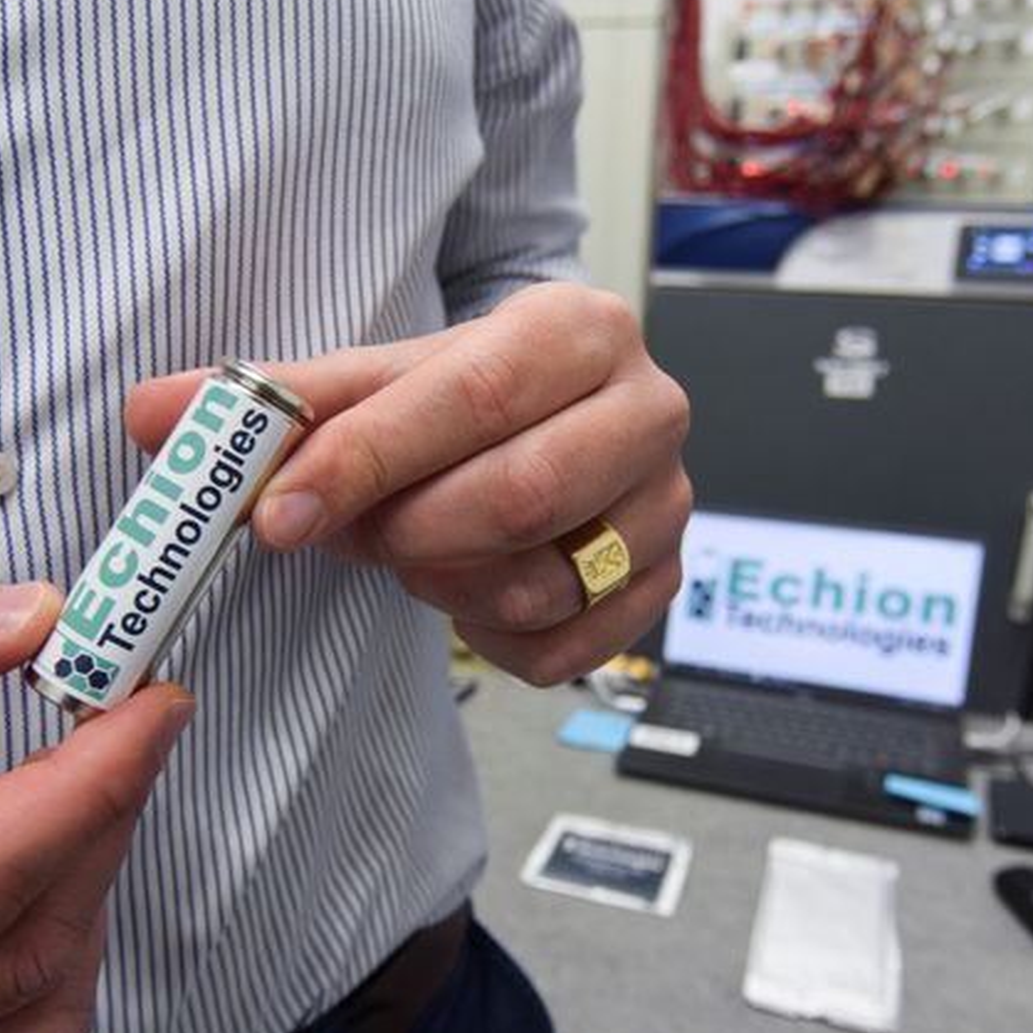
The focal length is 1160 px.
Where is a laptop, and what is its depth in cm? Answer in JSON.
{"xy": [819, 668], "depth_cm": 116.8}
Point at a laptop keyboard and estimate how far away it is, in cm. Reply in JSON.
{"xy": [809, 730], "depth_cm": 111.8}
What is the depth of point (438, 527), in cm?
41.2
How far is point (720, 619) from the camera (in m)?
1.190
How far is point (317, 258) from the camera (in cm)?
46.1
